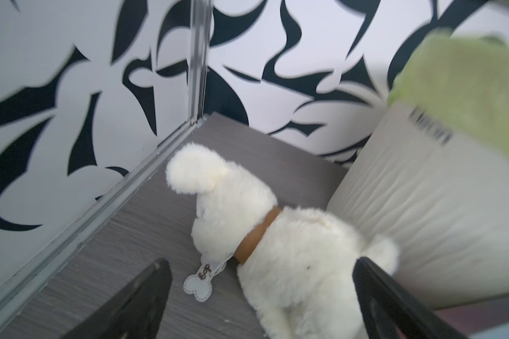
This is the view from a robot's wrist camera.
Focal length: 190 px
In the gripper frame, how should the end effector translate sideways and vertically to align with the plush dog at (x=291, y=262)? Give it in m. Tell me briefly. Move the gripper 0.030 m right and 0.070 m down.
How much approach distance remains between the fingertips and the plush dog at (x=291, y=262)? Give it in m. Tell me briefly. About 0.055 m.
